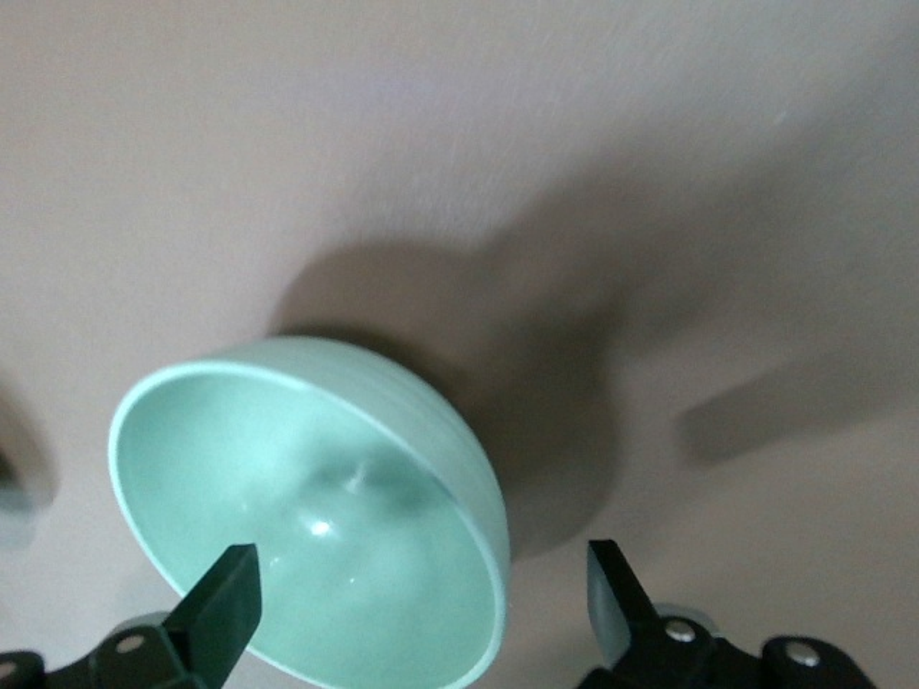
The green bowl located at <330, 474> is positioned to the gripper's left.
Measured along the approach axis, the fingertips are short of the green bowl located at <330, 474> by 46 mm.
